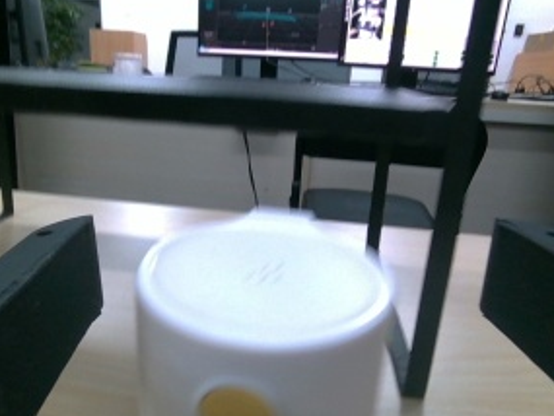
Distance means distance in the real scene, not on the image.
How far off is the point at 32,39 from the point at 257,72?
0.974m

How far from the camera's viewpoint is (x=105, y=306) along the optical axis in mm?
320

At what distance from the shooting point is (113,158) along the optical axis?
1.561 meters

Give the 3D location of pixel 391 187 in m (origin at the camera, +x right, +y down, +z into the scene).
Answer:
(0.382, -0.069, 1.448)

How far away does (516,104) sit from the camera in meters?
1.393

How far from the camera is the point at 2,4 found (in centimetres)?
118.8

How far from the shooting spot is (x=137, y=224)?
1.563 feet

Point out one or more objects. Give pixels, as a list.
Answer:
- white container (263, 348)

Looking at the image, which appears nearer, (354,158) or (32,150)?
(354,158)

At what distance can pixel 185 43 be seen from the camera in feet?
7.134

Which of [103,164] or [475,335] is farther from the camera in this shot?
[103,164]

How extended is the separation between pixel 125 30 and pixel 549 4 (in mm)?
3193

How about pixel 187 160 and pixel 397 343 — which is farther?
pixel 187 160

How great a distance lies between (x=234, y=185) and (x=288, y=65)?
622 mm

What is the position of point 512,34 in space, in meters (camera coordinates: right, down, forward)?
(1.585, -1.179, 2.942)

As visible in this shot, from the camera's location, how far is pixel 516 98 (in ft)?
5.015

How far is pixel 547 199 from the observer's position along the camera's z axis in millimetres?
1445

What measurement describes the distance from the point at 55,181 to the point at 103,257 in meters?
1.408
